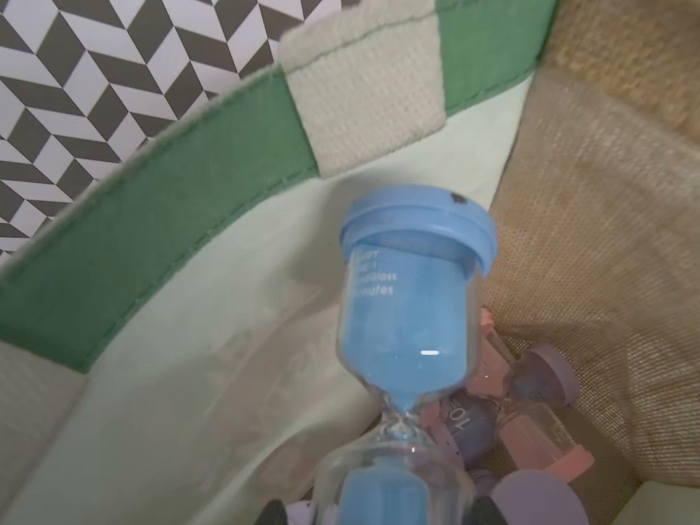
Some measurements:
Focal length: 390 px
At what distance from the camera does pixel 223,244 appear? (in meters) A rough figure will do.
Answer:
About 0.11m.
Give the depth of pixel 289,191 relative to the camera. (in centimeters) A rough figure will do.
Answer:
About 11cm.
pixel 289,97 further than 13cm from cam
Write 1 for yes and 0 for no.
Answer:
0
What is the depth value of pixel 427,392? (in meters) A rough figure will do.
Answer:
About 0.09m.
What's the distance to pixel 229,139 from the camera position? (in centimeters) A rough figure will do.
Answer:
About 9cm.
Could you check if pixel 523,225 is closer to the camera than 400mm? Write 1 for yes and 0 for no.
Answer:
1
